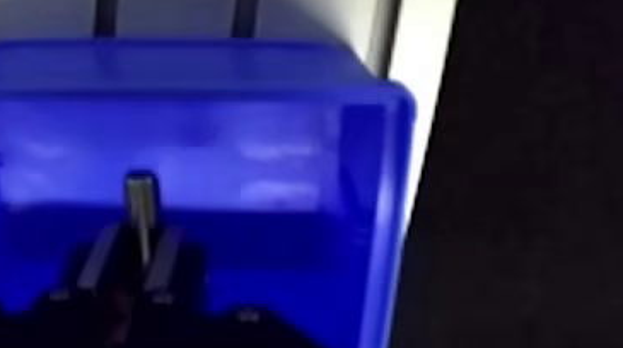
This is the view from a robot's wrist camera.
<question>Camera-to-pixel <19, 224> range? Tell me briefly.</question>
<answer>Pixel <19, 224> appears at a camera distance of 24.4 centimeters.</answer>
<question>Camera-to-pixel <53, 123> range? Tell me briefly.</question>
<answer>Pixel <53, 123> appears at a camera distance of 23.2 centimeters.</answer>
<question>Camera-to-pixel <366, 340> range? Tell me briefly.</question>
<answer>Pixel <366, 340> appears at a camera distance of 19.6 centimeters.</answer>
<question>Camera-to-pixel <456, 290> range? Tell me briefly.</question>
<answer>Pixel <456, 290> appears at a camera distance of 134.4 centimeters.</answer>
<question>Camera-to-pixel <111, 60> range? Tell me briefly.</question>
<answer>Pixel <111, 60> appears at a camera distance of 18.8 centimeters.</answer>
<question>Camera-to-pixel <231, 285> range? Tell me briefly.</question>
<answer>Pixel <231, 285> appears at a camera distance of 24.3 centimeters.</answer>
